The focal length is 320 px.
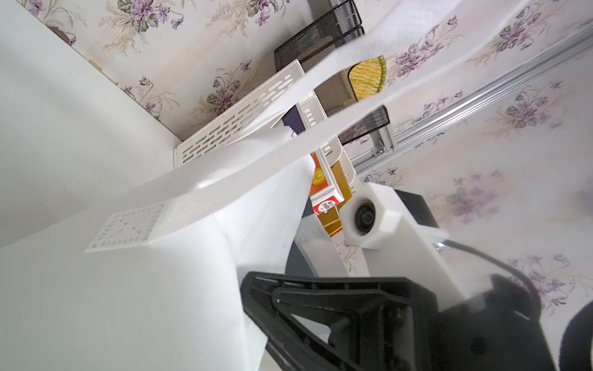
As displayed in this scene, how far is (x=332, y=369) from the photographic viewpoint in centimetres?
11.7

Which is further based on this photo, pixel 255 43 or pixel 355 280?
pixel 255 43

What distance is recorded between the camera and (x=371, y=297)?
0.145m

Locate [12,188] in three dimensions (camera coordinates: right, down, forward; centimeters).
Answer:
(-28.0, 0.1, 26.7)

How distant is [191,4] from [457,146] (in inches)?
29.48

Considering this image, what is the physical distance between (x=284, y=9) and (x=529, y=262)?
725 mm

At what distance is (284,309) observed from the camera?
0.431ft

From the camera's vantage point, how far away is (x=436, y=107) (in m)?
0.971

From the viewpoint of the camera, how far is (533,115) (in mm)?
938

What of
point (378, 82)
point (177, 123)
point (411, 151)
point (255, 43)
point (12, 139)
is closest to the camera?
point (12, 139)

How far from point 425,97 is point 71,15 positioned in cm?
80.8

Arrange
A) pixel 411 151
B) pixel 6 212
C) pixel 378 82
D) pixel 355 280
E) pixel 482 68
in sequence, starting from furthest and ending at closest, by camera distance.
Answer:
pixel 411 151, pixel 482 68, pixel 378 82, pixel 6 212, pixel 355 280

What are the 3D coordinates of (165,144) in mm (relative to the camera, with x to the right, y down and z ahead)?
(-255, -75, 593)

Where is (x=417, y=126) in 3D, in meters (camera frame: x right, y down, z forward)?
(0.311, -0.143, 0.986)

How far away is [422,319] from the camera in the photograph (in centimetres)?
14.3

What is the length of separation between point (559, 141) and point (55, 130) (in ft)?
3.386

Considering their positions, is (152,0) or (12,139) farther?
(152,0)

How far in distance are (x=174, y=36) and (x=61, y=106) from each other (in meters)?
0.250

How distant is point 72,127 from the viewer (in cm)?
38.6

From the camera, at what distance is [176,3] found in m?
0.533

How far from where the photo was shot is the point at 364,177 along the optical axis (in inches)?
40.60

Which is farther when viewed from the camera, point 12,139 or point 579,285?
point 579,285

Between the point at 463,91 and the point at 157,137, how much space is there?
77.9 centimetres
